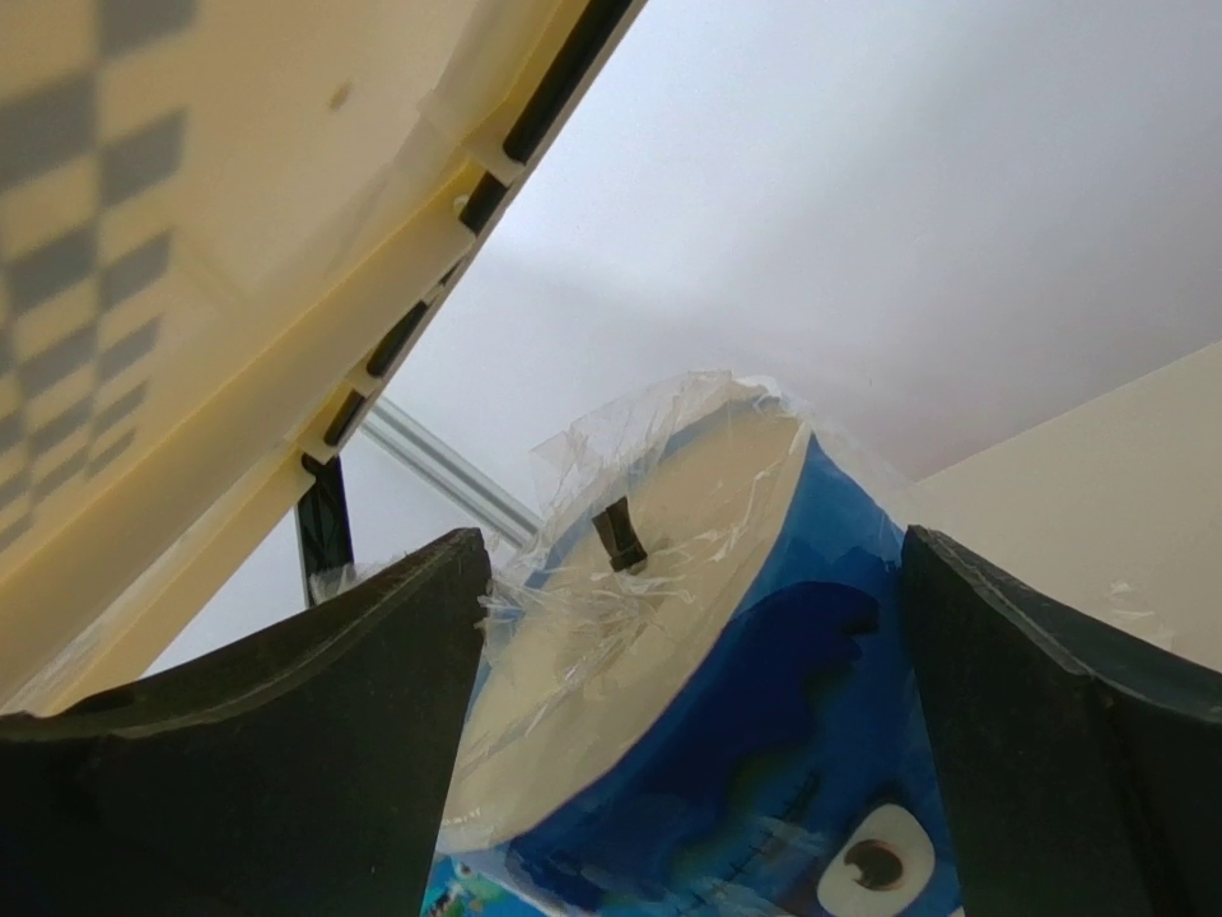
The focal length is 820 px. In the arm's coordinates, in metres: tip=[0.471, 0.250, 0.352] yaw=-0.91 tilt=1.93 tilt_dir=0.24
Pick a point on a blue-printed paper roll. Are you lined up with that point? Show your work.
Blue-printed paper roll: pixel (694, 772)
Going straight down, the gripper lands at: (688, 550)
Error right in the picture ≈ -0.014 m
Error up in the picture ≈ -0.035 m
Picture right, in the arm's axes = (cos(yaw), sin(yaw)) = (cos(-0.91), sin(-0.91)) = (0.614, -0.790)
Picture up, in the arm's axes = (-sin(yaw), cos(yaw)) = (0.790, 0.614)
Move = error right · picture right + error up · picture up = -0.014 · (0.614, -0.790) + (-0.035) · (0.790, 0.614) = (-0.036, -0.010) m
Target = tip + move = (0.471, 0.250) + (-0.036, -0.010) = (0.435, 0.240) m
Length of the move = √((-0.036)² + (-0.010)²) = 0.037 m
Lined up (within 0.02 m)? 0.037 ≥ 0.02, so no
